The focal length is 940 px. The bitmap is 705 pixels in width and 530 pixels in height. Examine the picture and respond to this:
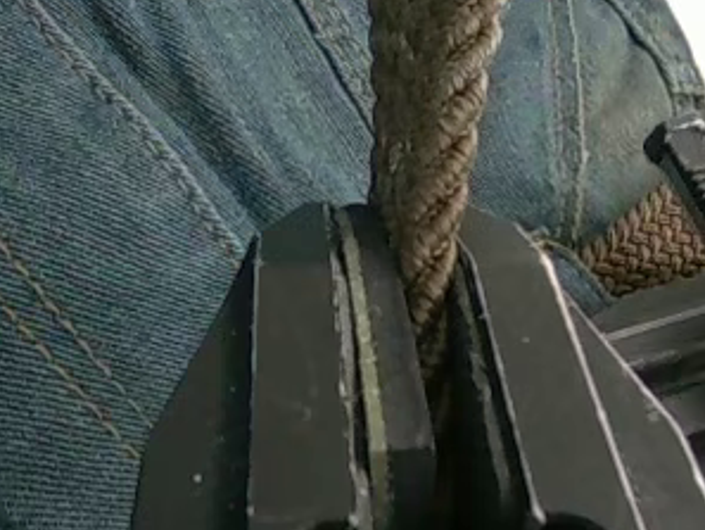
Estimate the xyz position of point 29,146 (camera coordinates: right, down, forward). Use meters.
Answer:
(-0.050, -0.018, 0.143)

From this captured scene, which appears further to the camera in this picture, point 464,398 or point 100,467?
point 100,467

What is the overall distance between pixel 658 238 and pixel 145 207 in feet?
0.469

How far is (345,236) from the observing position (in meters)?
0.078

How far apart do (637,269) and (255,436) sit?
0.196 m

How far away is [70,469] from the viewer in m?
0.135

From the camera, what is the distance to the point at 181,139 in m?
0.162

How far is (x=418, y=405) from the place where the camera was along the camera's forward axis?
0.217ft

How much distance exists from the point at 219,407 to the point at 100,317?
0.273ft

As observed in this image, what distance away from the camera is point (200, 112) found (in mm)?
166

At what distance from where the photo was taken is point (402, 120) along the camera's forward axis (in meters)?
0.077

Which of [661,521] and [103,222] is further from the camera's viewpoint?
[103,222]

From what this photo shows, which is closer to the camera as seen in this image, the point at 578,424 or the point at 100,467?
the point at 578,424

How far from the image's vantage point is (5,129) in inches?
5.56

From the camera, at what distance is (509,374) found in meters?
0.065

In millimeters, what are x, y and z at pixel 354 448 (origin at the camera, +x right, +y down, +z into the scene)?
(0, 12, 62)
